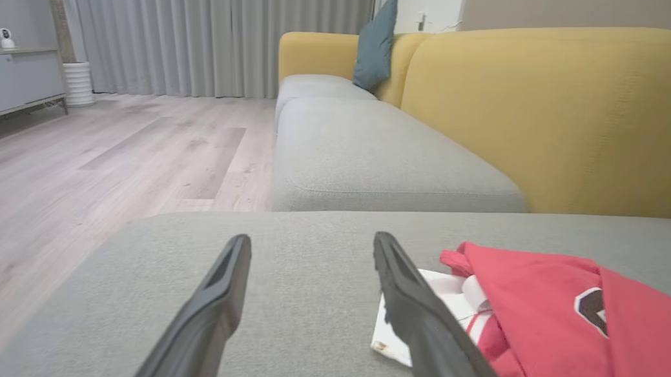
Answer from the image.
Which is nearer to the camera, would you say: the spot at pixel 270,237 or the spot at pixel 450,343? Tell me briefly.

the spot at pixel 450,343

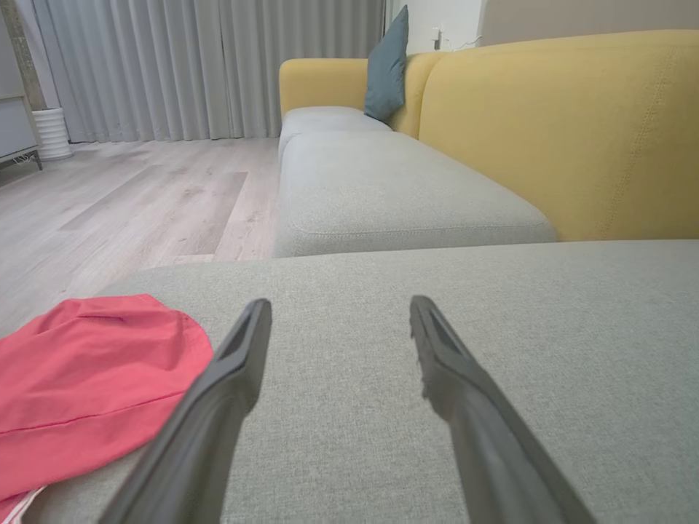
Which is nearer to the camera, would you say: the spot at pixel 598,20 or the spot at pixel 658,24? Tell me briefly.

the spot at pixel 658,24

